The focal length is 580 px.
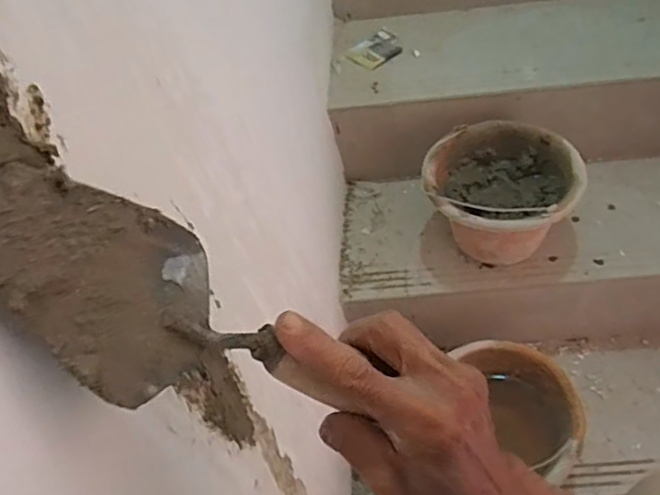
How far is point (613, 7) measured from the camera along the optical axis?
1031 millimetres

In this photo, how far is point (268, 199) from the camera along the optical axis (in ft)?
2.081

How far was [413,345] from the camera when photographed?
0.995 ft

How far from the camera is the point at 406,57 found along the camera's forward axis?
1075mm

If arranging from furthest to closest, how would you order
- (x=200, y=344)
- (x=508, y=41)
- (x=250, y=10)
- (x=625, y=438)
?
(x=508, y=41), (x=625, y=438), (x=250, y=10), (x=200, y=344)

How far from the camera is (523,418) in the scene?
91.5 cm

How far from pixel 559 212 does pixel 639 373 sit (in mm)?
362

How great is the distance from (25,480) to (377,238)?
2.799ft

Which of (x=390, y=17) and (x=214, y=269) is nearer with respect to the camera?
(x=214, y=269)

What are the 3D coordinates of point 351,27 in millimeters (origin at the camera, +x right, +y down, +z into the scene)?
(48, -441, 1171)

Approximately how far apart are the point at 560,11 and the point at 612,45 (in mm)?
118

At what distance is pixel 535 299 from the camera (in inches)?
37.81

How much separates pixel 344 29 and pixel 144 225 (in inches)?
39.04

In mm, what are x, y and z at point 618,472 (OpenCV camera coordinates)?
(471, 367, 897)

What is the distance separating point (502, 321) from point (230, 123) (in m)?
0.686

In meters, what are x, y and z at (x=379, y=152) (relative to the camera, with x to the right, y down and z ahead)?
(0.099, -0.182, 1.115)

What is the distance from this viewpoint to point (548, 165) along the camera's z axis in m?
0.942

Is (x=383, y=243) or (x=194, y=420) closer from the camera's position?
(x=194, y=420)

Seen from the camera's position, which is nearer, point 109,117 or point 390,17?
point 109,117

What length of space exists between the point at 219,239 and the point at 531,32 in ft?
2.712

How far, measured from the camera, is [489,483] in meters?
0.312

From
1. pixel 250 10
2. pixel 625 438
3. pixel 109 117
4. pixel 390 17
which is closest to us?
pixel 109 117

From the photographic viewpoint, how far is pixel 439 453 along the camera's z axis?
291 mm
